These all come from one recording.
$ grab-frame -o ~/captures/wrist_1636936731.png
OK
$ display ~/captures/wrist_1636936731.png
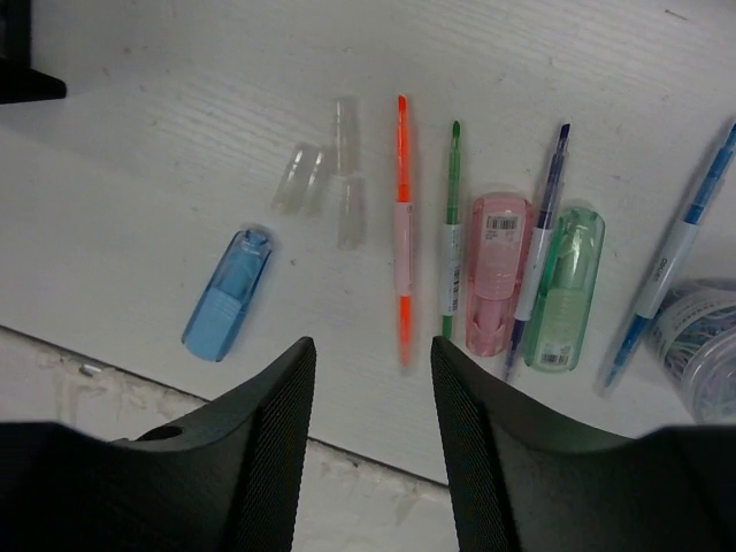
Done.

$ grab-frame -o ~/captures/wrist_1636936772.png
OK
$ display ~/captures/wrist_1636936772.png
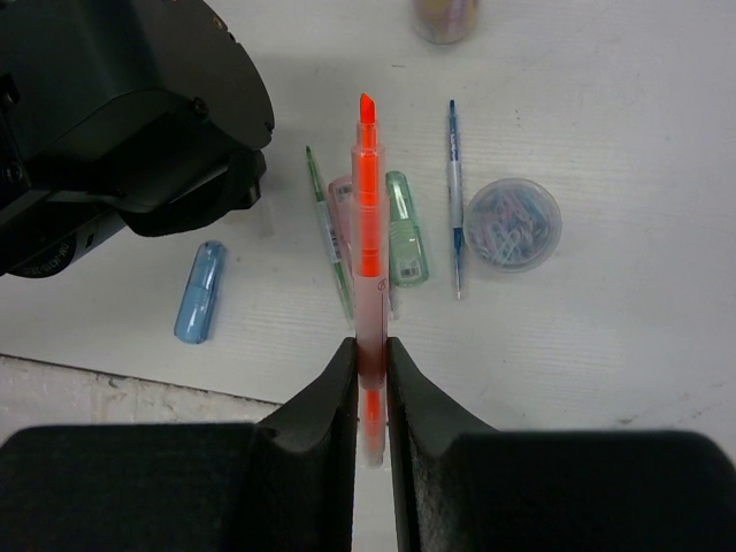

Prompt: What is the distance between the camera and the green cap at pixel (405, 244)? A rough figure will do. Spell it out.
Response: Thirty-three centimetres.

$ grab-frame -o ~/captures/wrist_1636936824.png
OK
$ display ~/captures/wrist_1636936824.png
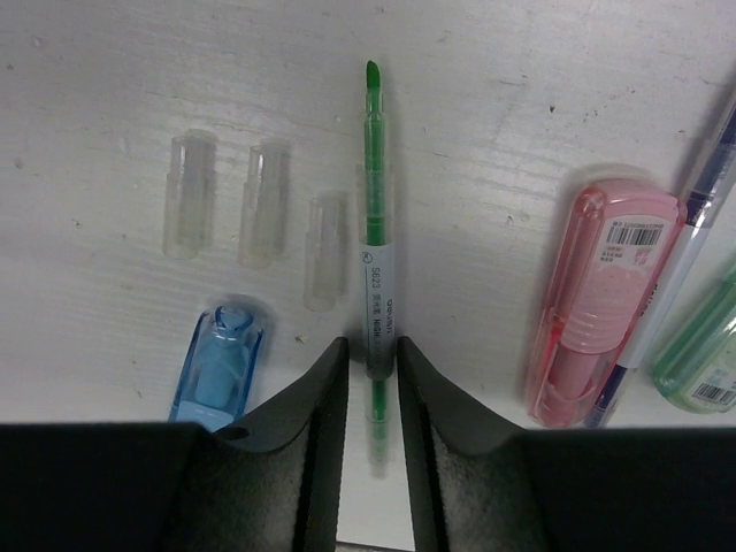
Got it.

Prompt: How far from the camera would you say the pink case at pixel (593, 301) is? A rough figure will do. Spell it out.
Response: Thirteen centimetres.

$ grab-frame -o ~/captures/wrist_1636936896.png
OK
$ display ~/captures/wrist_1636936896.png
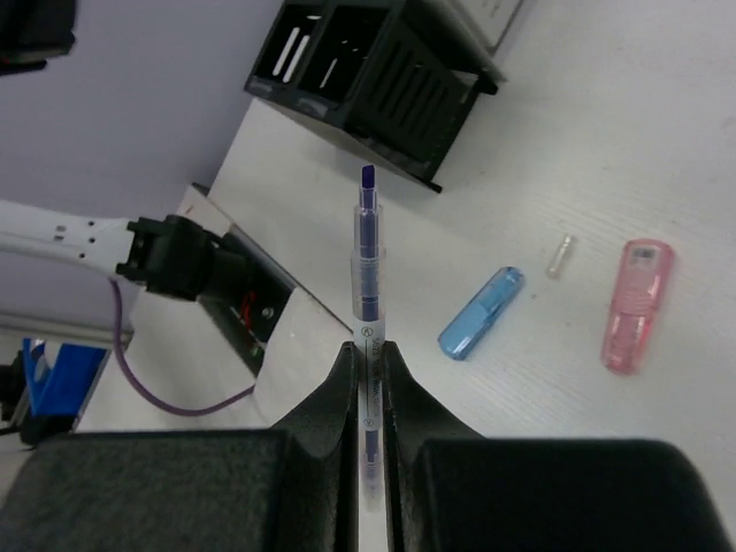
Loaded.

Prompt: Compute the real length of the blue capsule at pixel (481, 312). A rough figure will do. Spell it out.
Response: Eight centimetres.

